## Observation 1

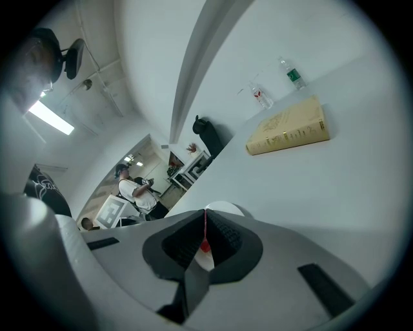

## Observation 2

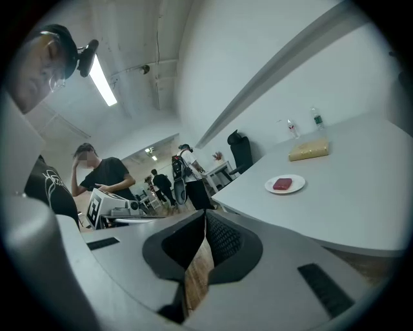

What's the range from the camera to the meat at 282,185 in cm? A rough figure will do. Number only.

32

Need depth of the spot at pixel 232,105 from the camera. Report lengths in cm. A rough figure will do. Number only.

122

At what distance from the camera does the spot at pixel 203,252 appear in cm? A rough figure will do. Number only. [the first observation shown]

13

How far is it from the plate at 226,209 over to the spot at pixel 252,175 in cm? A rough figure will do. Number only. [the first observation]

10

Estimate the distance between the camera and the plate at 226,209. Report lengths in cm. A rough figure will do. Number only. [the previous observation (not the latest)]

19

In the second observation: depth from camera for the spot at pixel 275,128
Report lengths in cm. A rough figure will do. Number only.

95

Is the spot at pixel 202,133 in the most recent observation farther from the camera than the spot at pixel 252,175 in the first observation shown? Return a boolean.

True

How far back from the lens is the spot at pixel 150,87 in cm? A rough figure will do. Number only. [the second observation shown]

188

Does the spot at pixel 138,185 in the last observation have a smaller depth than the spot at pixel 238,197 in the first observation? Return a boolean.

False

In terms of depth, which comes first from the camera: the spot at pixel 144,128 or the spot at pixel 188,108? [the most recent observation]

spot at pixel 188,108

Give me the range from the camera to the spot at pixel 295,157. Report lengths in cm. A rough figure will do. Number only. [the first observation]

16

